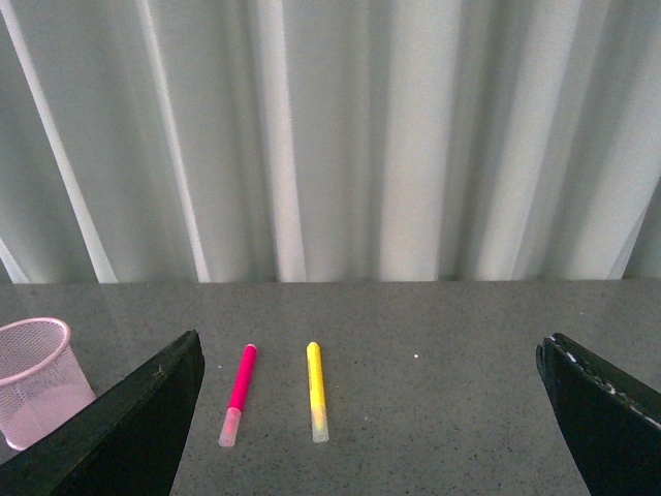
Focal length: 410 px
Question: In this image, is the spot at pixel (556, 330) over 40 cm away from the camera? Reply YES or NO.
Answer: YES.

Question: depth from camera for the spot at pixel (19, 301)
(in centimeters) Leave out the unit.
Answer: 62.6

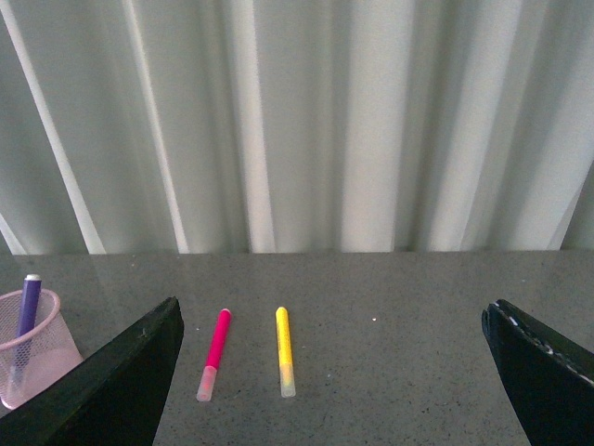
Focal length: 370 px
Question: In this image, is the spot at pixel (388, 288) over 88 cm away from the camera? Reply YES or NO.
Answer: NO.

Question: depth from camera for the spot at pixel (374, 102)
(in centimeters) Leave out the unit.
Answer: 52.4

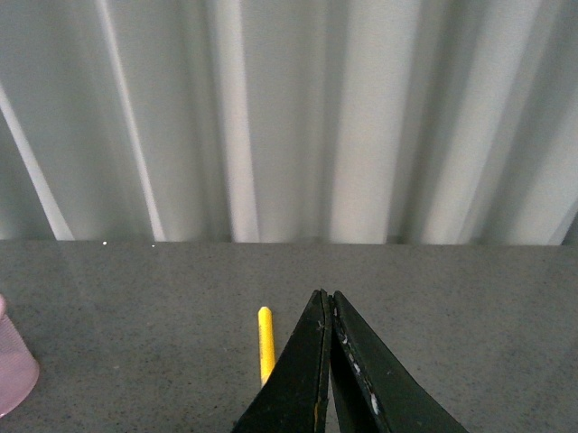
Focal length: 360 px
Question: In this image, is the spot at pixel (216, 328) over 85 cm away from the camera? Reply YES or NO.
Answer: NO.

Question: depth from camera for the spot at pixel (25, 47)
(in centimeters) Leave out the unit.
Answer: 44.2

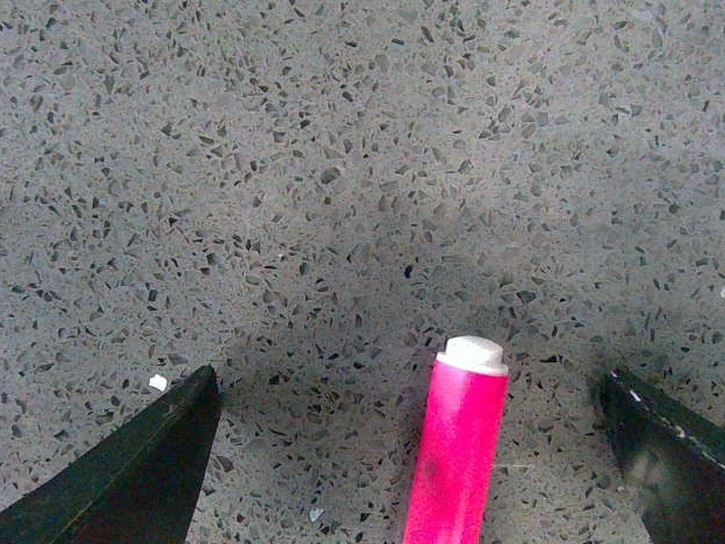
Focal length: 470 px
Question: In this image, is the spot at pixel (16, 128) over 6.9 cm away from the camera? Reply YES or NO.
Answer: YES.

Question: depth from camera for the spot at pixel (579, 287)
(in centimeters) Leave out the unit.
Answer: 10.3

